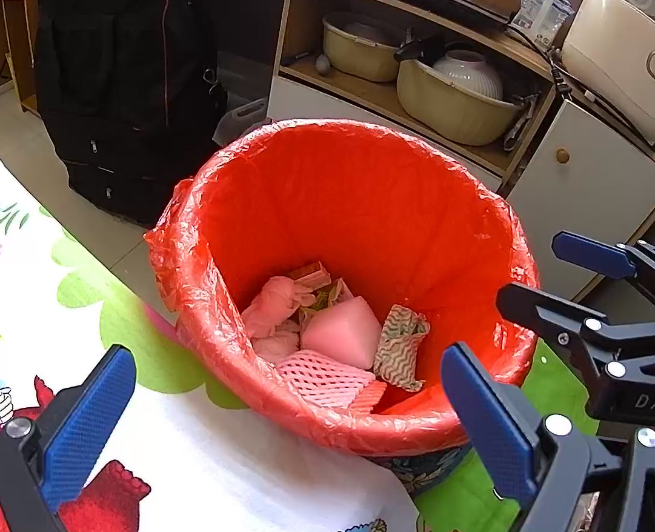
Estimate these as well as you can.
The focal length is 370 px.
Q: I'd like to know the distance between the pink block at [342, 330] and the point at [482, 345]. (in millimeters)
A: around 148 millimetres
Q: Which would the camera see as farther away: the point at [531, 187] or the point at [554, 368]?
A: the point at [531, 187]
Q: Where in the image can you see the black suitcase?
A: [126, 76]
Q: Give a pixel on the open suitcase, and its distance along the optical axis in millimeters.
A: The camera can't see the open suitcase from here.
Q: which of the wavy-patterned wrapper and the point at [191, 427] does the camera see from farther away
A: the wavy-patterned wrapper
